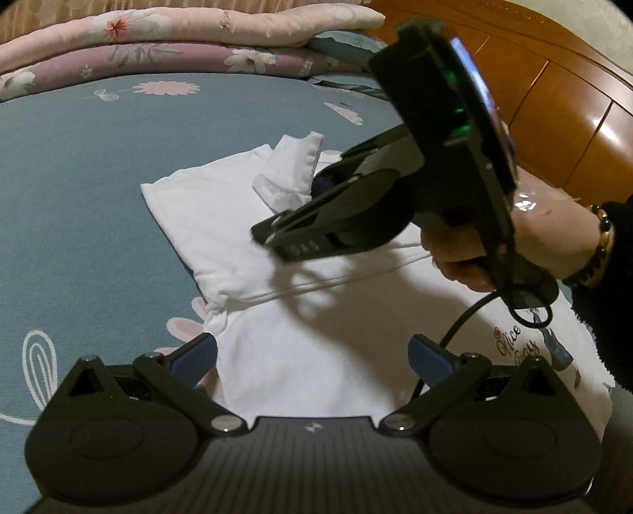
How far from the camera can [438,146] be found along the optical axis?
10.2cm

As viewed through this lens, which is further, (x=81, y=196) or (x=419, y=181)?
(x=81, y=196)

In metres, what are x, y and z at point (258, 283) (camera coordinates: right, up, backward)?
(-0.037, -0.010, -0.198)

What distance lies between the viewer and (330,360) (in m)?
0.174

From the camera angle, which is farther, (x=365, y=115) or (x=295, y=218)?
(x=365, y=115)

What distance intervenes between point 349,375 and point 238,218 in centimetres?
15.6

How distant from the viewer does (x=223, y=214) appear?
0.800 ft

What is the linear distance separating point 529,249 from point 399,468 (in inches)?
5.96

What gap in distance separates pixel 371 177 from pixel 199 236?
0.458 feet

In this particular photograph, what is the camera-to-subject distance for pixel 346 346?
7.26 inches

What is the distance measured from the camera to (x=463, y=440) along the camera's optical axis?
0.156 ft

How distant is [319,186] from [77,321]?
0.196 meters

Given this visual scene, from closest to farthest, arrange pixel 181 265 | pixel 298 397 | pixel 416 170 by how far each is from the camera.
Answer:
pixel 416 170 < pixel 298 397 < pixel 181 265

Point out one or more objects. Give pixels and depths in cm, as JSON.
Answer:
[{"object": "white cotton T-shirt", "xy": [316, 347], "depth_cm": 17.8}, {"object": "teal flowered bedspread", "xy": [87, 190], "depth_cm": 21.9}]

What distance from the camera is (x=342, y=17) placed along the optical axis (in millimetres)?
698

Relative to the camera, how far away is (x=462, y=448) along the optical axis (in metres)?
0.045

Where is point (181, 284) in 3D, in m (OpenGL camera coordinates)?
(-0.087, -0.010, -0.185)

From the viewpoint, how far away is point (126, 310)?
0.515 ft
